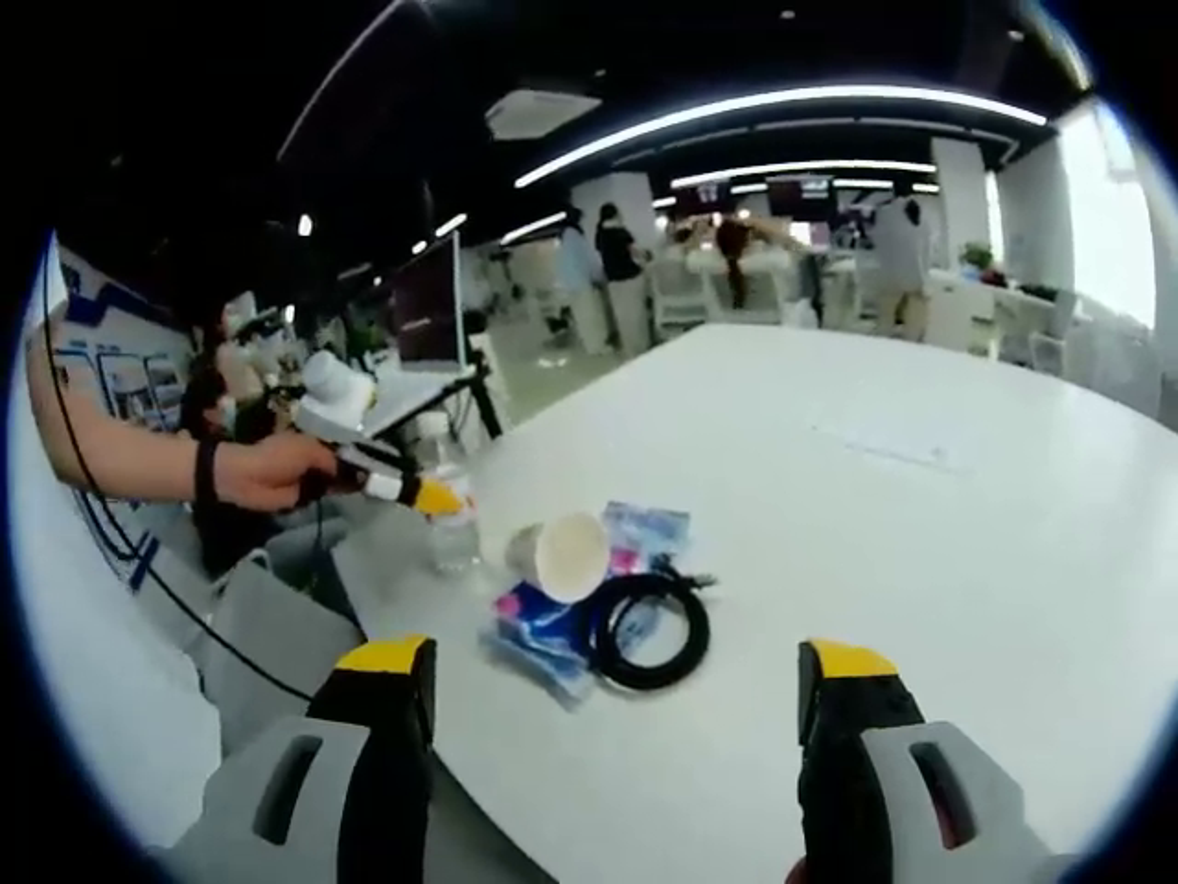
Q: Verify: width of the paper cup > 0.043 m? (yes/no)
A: Yes
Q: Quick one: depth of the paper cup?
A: 0.29 m
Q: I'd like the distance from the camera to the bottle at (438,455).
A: 0.36 m
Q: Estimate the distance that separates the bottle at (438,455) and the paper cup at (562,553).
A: 0.17 m
